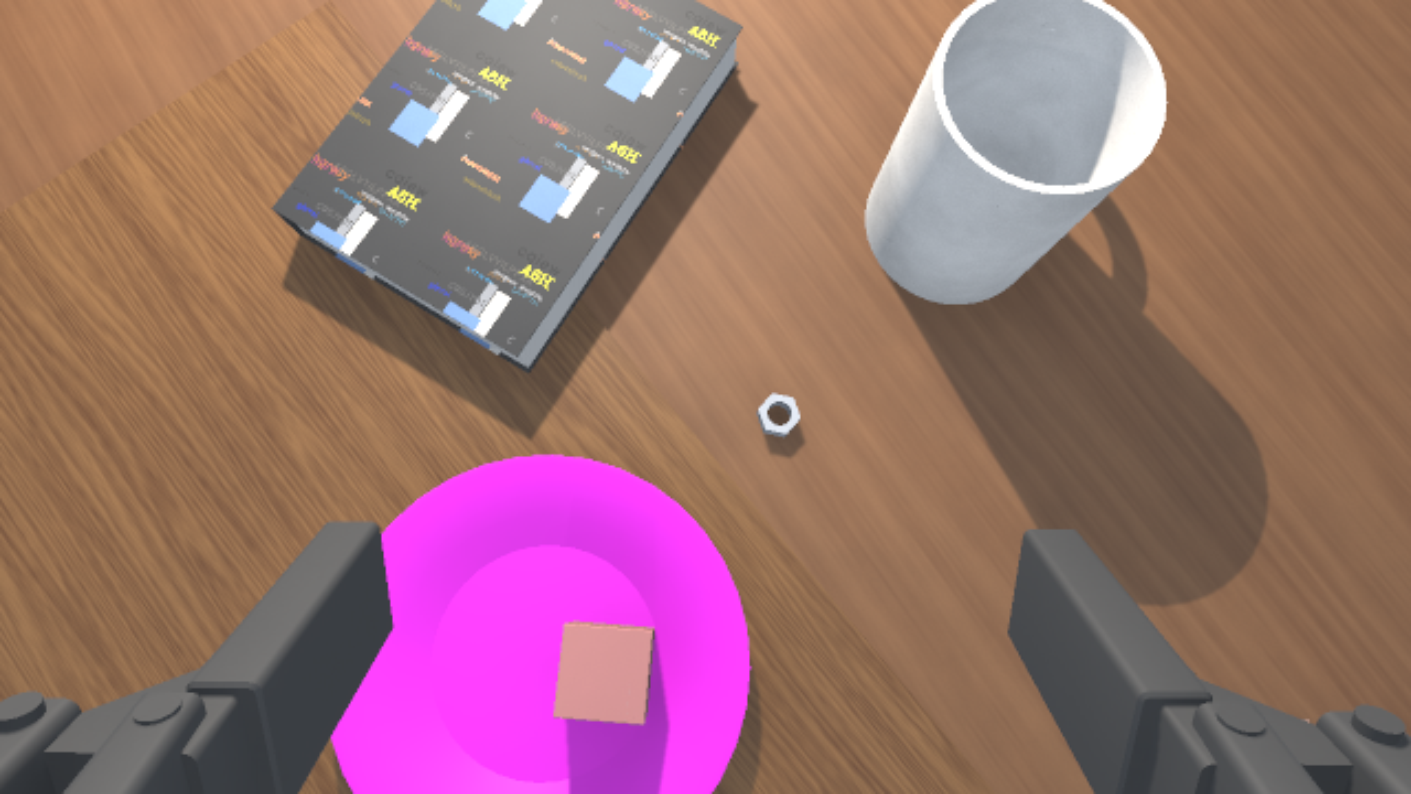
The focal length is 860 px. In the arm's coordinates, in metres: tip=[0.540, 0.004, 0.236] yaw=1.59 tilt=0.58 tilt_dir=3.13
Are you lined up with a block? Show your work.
Block: at (605, 673)
Where the gripper would land: (689, 588)
Offset right in the picture ≈ -0.030 m
Offset up in the picture ≈ -0.030 m
Picture right, in the arm's axes = (cos(yaw), sin(yaw)) = (cos(1.59), sin(1.59)) = (-0.019, 1.000)
Picture up, in the arm's axes = (-sin(yaw), cos(yaw)) = (-1.000, -0.019)
Move = offset right · picture right + offset up · picture up = -0.030 · (-0.019, 1.000) + (-0.030) · (-1.000, -0.019) = (0.031, -0.029) m
New position = tip + move = (0.540, 0.004) + (0.031, -0.029) = (0.571, -0.025) m
Length of the move = √(0.031² + (-0.029)²) = 0.042 m
Lined up (within 0.02 m)? 0.042 ≥ 0.02, so no
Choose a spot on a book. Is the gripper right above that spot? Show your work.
Book: at (510, 155)
Where the gripper would land: (689, 588)
Offset right in the picture ≈ -0.079 m
Offset up in the picture ≈ 0.178 m
Picture right, in the arm's axes = (cos(yaw), sin(yaw)) = (cos(1.59), sin(1.59)) = (-0.019, 1.000)
Picture up, in the arm's axes = (-sin(yaw), cos(yaw)) = (-1.000, -0.019)
Move = offset right · picture right + offset up · picture up = -0.079 · (-0.019, 1.000) + 0.178 · (-1.000, -0.019) = (-0.176, -0.082) m
New position = tip + move = (0.540, 0.004) + (-0.176, -0.082) = (0.364, -0.078) m
Length of the move = √((-0.176)² + (-0.082)²) = 0.194 m
Lined up (within 0.02 m)? 0.194 ≥ 0.02, so no
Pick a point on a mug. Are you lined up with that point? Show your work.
Mug: at (1026, 120)
Where the gripper would land: (689, 588)
Offset right in the picture ≈ 0.139 m
Offset up in the picture ≈ 0.194 m
Picture right, in the arm's axes = (cos(yaw), sin(yaw)) = (cos(1.59), sin(1.59)) = (-0.019, 1.000)
Picture up, in the arm's axes = (-sin(yaw), cos(yaw)) = (-1.000, -0.019)
Move = offset right · picture right + offset up · picture up = 0.139 · (-0.019, 1.000) + 0.194 · (-1.000, -0.019) = (-0.197, 0.135) m
New position = tip + move = (0.540, 0.004) + (-0.197, 0.135) = (0.343, 0.139) m
Length of the move = √((-0.197)² + 0.135²) = 0.239 m
Lined up (within 0.02 m)? 0.239 ≥ 0.02, so no
